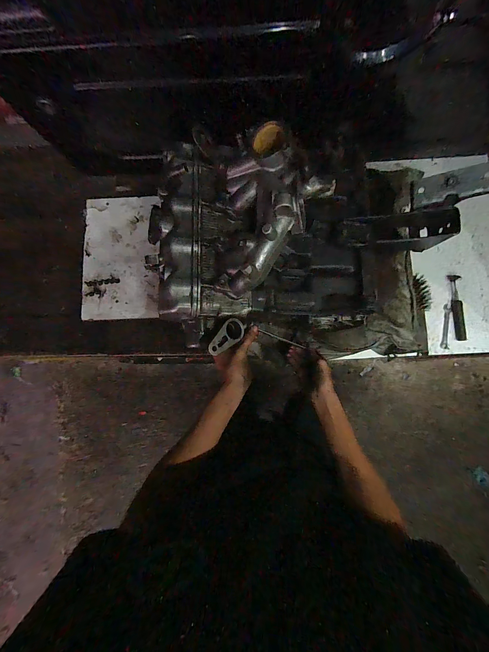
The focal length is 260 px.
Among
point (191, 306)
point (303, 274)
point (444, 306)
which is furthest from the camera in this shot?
point (444, 306)

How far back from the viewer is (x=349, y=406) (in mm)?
1282

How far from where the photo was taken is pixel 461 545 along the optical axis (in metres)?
1.162

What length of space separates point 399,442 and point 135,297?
1348 mm

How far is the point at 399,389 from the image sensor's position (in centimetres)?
125.1

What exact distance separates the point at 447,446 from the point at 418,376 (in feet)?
1.113

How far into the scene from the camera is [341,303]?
482 mm

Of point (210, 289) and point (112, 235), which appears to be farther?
point (112, 235)

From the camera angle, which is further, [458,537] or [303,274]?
[458,537]

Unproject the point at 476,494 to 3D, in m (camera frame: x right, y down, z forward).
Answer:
(1.032, 0.750, 1.145)

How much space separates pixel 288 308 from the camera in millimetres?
470

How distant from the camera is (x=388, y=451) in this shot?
1.243 meters

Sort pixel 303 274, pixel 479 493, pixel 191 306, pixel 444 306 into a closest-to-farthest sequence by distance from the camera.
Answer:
pixel 191 306, pixel 303 274, pixel 444 306, pixel 479 493

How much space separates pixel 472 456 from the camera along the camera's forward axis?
117.5 cm

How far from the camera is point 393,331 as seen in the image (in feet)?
1.960

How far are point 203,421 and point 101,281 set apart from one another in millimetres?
496

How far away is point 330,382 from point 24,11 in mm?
895

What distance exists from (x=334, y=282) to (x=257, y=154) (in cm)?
24.9

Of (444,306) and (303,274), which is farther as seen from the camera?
(444,306)

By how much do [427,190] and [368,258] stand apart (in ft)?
0.429

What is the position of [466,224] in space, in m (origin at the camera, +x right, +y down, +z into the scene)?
(0.600, -0.275, 0.695)

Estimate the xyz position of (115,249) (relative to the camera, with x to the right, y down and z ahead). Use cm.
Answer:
(-36.1, -21.5, 72.0)

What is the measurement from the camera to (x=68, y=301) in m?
0.735
